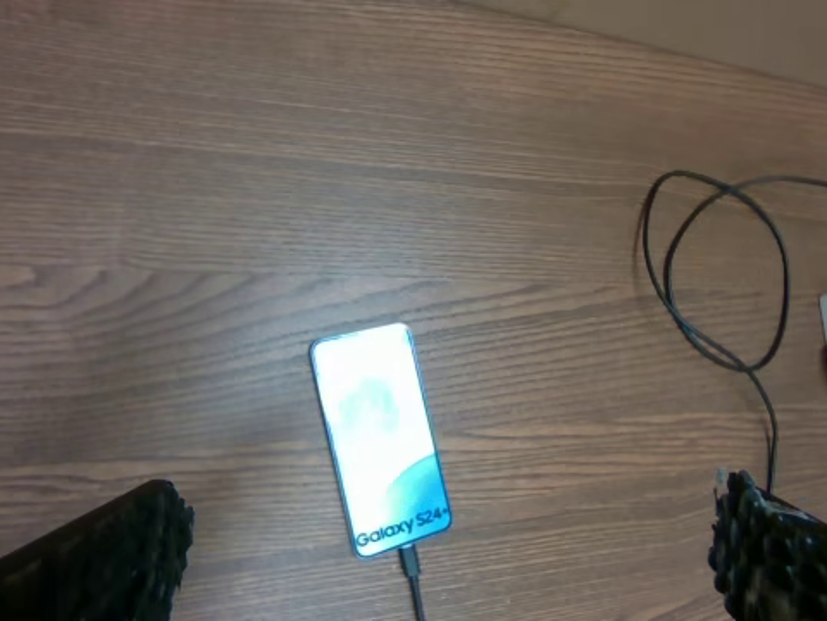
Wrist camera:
Question: To pick up the phone, how wide is it across in meters? Digits only.
Answer: 0.074

Question: the depth at the phone in meters? Digits only.
Answer: 0.412

Question: Longest visible extent of the phone in meters? Digits only.
Answer: 0.157

